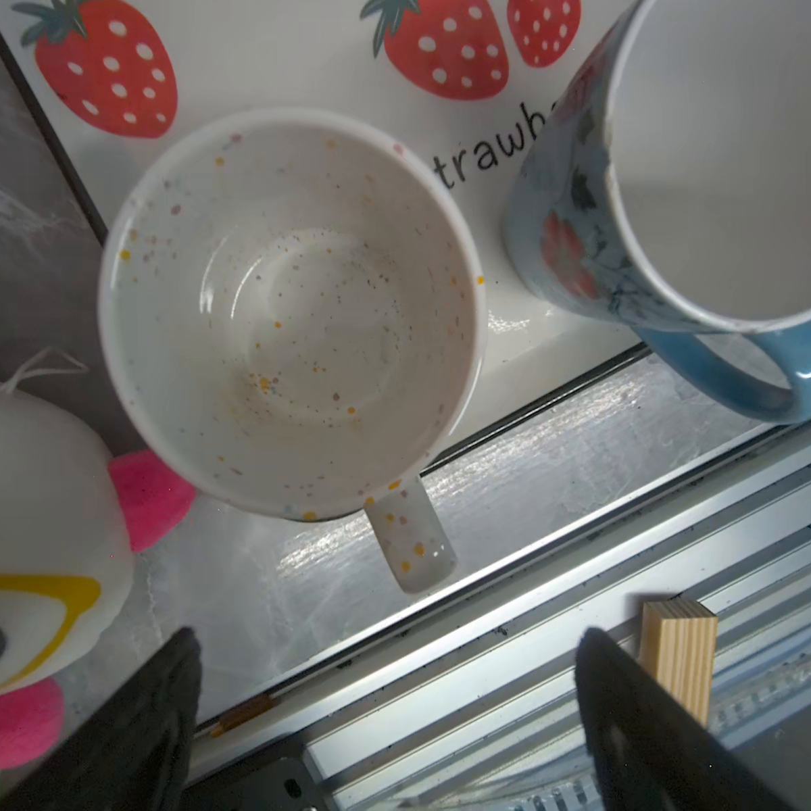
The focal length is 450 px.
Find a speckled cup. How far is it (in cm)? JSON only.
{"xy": [296, 316], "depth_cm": 19.1}
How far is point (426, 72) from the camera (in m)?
0.192
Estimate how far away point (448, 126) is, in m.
0.195
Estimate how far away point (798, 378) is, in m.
0.125
